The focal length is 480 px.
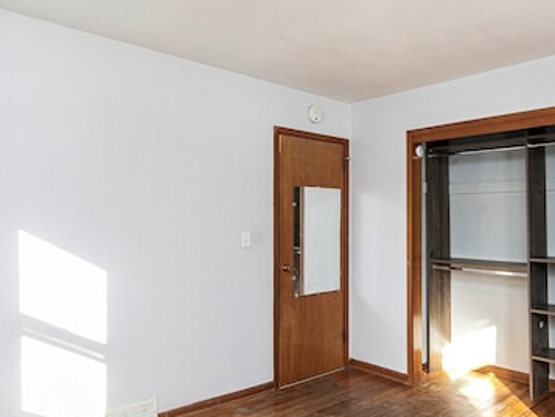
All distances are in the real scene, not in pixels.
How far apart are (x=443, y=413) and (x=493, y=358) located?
3.60 ft

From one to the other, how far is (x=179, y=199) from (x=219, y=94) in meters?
0.87

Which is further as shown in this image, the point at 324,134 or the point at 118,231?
the point at 324,134

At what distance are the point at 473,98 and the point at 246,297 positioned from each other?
2363mm

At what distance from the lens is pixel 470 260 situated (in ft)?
14.0

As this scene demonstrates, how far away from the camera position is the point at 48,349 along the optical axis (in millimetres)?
2994

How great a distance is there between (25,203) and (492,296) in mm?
3678

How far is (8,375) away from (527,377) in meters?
3.80

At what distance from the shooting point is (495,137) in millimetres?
3811

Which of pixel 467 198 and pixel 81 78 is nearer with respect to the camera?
pixel 81 78

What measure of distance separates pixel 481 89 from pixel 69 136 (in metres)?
2.85

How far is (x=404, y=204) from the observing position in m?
4.11

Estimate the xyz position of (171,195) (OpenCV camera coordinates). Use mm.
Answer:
(-711, -82, 3537)

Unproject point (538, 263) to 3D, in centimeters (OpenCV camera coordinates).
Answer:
(206, 43, 353)

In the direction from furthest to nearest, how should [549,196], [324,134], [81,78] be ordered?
[324,134], [549,196], [81,78]

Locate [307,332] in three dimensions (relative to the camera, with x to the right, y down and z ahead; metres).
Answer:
(0.27, 1.09, 4.20)

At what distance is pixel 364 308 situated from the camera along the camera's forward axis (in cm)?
444

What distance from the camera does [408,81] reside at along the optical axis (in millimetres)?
3848

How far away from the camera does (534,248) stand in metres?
3.53

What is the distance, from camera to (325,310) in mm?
4336

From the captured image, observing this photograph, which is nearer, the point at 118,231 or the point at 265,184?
the point at 118,231

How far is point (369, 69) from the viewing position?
357cm

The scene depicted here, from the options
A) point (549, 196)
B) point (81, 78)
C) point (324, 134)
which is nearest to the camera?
point (81, 78)
